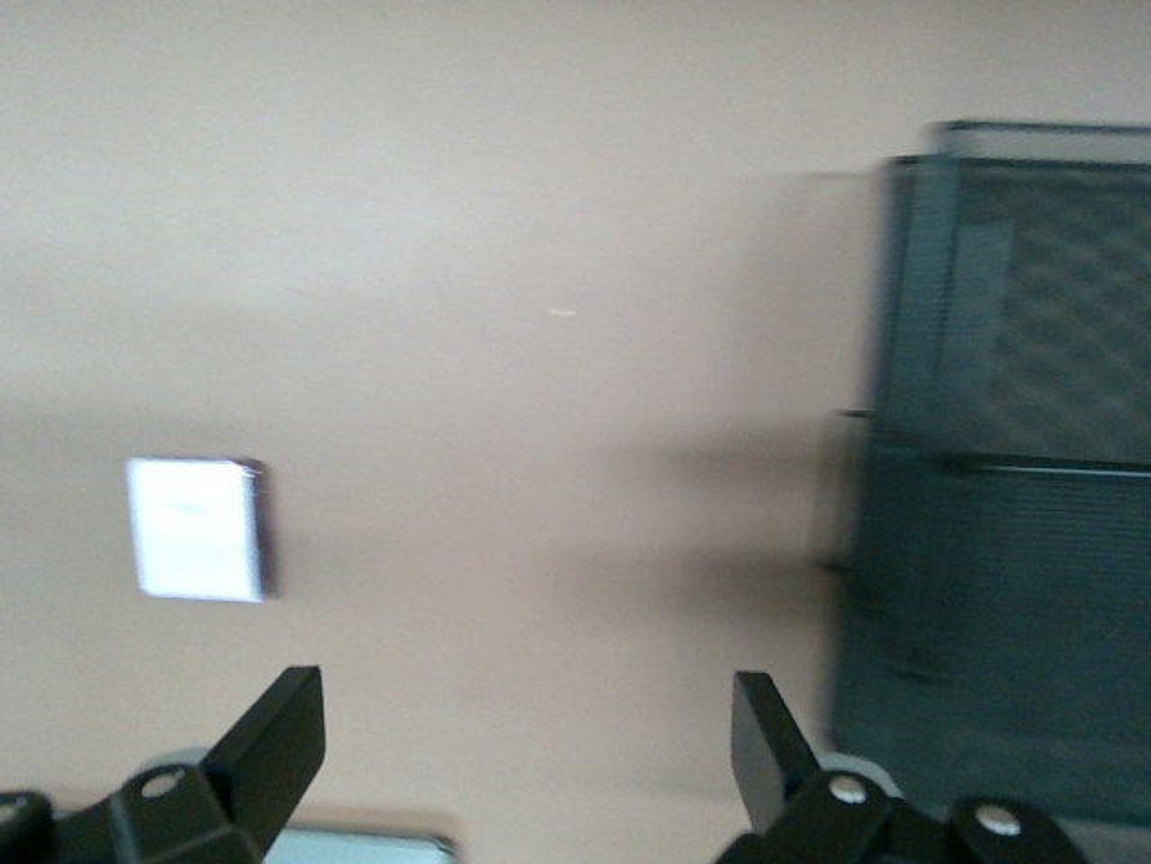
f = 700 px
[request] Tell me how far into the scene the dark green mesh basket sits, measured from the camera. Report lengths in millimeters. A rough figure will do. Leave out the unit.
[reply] 376
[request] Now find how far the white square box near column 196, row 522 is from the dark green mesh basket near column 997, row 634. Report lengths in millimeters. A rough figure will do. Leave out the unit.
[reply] 468
